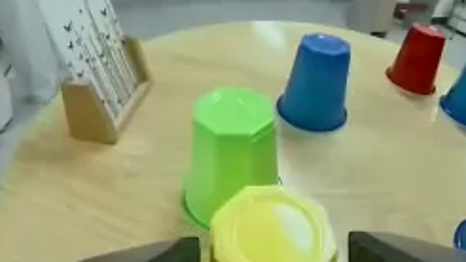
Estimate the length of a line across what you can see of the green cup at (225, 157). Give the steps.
Physical size: about 4.8 cm
Edges: (192, 157), (277, 157)
Apparent size = 277 - 192 = 85 px
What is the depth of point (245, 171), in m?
0.154
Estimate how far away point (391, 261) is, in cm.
6.5
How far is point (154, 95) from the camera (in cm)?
29.5
